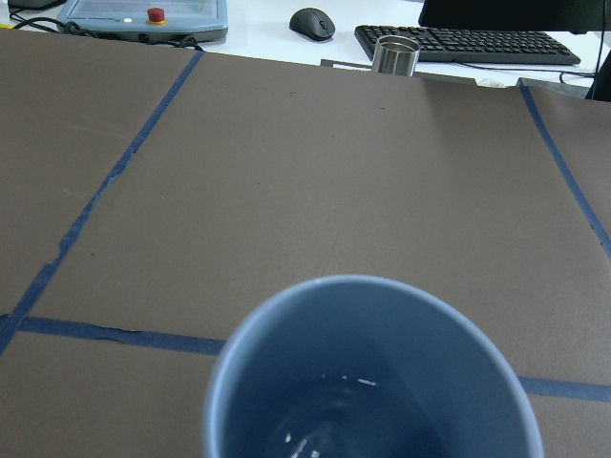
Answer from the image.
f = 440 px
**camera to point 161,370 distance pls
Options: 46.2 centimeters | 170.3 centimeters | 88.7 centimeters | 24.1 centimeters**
24.1 centimeters

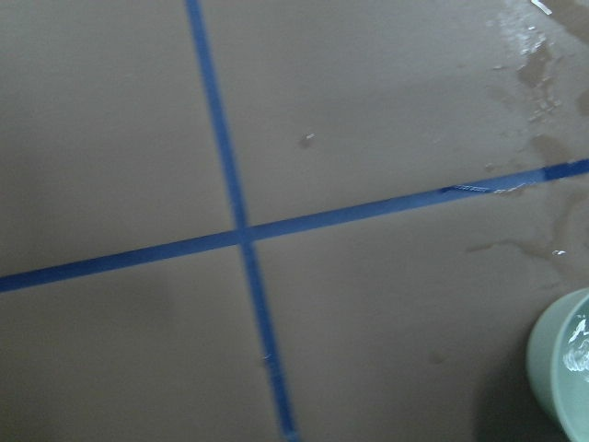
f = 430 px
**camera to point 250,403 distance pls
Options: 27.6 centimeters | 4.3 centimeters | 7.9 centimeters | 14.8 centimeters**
27.6 centimeters

